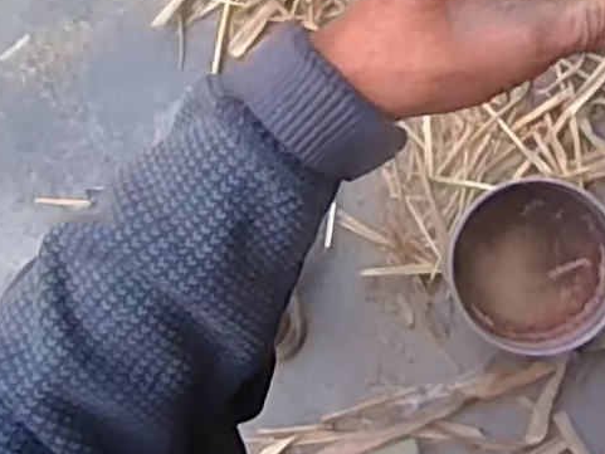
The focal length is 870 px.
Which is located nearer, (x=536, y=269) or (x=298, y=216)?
(x=298, y=216)

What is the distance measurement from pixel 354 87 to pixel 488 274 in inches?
22.81

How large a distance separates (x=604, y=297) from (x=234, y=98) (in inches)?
23.22

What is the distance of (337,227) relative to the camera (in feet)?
2.939

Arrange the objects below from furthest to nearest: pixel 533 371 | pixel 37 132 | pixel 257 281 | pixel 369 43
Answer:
1. pixel 37 132
2. pixel 533 371
3. pixel 257 281
4. pixel 369 43

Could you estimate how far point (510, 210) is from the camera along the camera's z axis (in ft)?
2.788

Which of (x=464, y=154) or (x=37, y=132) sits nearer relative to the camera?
(x=464, y=154)

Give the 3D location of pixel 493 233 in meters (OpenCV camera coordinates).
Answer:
(0.191, 0.006, 0.856)

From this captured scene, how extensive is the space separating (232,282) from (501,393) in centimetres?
57.7

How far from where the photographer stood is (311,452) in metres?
0.902

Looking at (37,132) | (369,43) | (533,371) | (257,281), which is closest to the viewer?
(369,43)

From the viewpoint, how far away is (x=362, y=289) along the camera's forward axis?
0.894m

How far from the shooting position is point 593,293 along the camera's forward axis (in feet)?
2.669

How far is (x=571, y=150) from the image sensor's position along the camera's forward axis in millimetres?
831

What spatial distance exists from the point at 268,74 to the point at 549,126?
58.3 centimetres

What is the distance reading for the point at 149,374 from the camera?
1.131 feet

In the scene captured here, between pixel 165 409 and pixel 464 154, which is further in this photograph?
pixel 464 154

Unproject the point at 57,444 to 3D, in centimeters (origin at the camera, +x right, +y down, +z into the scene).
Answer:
(-9.1, 8.1, 33.6)

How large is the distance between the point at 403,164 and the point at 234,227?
22.40 inches

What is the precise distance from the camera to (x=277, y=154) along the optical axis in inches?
12.39

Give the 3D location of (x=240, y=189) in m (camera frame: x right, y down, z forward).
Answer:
(-0.022, -0.014, 0.321)

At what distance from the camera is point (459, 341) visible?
0.863m

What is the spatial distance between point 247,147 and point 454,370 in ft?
1.968
